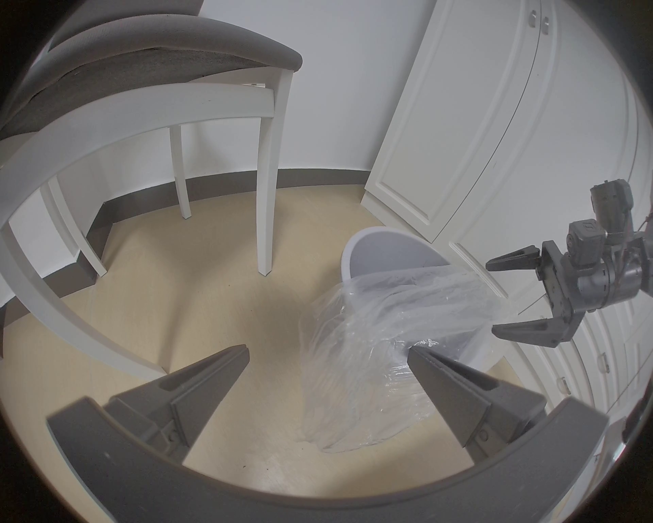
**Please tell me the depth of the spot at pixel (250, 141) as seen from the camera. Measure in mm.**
approx. 539 mm

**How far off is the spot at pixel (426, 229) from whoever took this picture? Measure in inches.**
approx. 23.8 in

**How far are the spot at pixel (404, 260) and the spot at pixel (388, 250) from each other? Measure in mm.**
approx. 41 mm

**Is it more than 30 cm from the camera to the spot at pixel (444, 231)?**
yes

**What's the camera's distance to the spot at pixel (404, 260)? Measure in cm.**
approx. 30.4 cm

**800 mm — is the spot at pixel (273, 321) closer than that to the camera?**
yes

